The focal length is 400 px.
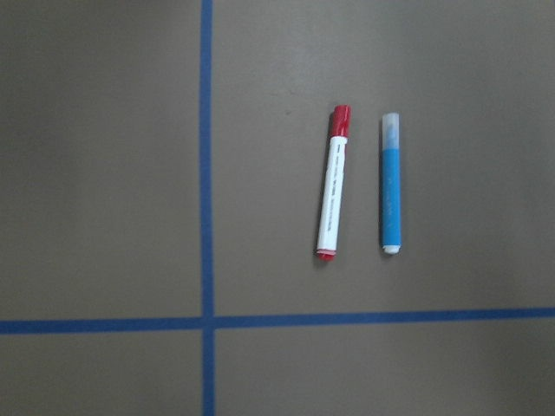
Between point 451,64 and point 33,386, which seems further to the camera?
point 451,64

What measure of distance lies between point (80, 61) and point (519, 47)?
1.454ft

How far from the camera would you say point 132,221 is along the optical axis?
331 millimetres

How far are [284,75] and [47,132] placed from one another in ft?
0.69

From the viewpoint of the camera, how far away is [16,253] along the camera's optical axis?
30.9 centimetres

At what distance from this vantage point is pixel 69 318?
31.0cm

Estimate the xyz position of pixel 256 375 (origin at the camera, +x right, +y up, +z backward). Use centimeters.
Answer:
(-1.7, -13.6, -32.8)

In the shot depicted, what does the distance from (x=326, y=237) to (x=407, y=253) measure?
8.3cm

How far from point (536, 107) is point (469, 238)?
168mm

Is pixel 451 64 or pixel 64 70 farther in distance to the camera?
pixel 451 64

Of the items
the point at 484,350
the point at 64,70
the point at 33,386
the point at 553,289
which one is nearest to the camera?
the point at 33,386

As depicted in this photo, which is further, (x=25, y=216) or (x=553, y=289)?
(x=553, y=289)

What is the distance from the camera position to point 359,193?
0.37 meters

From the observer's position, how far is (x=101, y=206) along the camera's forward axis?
32.7 centimetres

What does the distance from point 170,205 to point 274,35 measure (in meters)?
0.19

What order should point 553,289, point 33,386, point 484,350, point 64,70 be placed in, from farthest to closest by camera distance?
point 553,289, point 484,350, point 64,70, point 33,386

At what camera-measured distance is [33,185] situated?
0.32 meters

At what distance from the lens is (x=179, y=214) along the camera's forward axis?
34.1 centimetres

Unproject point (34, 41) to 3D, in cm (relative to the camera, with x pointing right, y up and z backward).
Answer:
(-20.5, 14.2, -33.7)

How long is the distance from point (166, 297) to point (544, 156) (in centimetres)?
39.6

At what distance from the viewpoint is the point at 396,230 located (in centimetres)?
35.6

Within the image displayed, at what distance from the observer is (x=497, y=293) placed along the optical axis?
38.0cm

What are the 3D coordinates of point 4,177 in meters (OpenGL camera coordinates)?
(-0.215, 0.026, -0.316)
